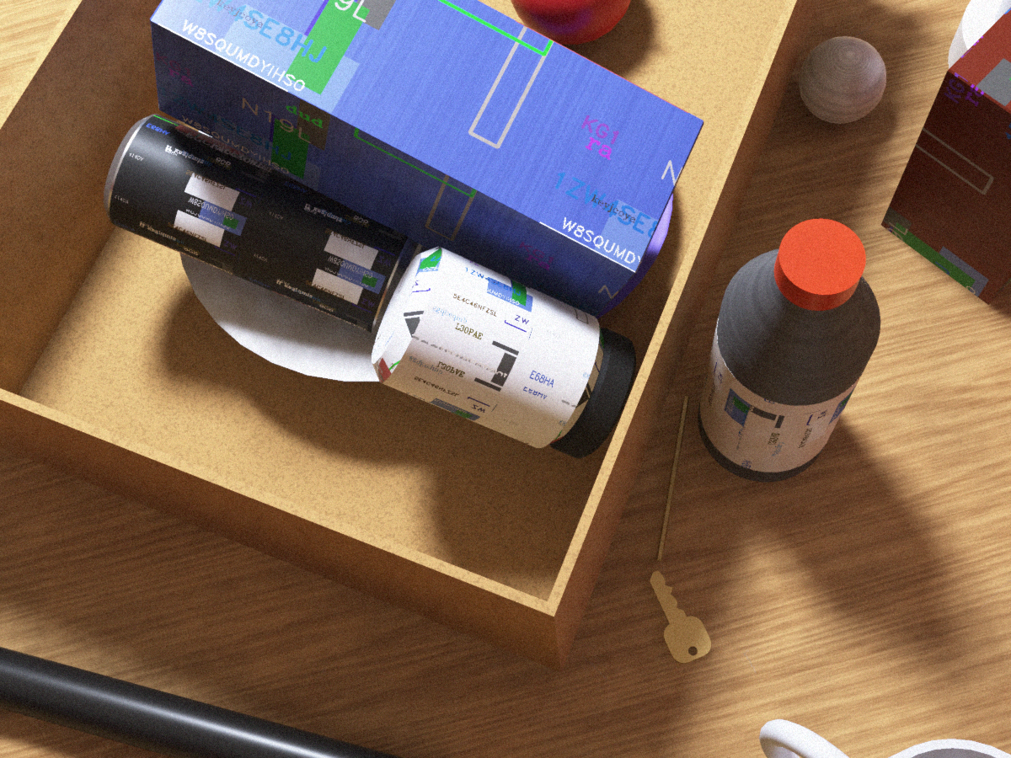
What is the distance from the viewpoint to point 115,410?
0.62 meters

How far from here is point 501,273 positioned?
0.55 metres

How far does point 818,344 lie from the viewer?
1.529 ft

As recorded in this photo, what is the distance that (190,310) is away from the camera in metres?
0.64

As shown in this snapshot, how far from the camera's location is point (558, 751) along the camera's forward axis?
1.794 feet

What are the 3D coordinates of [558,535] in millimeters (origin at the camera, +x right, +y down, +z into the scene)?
(24, 71, 580)

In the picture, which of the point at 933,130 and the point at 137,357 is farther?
the point at 137,357

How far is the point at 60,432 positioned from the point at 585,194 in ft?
0.75

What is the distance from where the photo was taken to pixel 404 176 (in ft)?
1.65

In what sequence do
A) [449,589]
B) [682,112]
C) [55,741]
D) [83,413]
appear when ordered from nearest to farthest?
[449,589] < [682,112] < [55,741] < [83,413]

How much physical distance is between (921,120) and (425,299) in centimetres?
31.0

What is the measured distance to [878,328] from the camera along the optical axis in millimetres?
486

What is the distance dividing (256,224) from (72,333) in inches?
5.85

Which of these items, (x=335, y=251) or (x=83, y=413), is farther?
(x=83, y=413)

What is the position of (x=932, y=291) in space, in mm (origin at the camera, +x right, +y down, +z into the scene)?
(207, -42, 617)

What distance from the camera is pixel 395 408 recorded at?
23.96 inches

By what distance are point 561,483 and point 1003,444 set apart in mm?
205
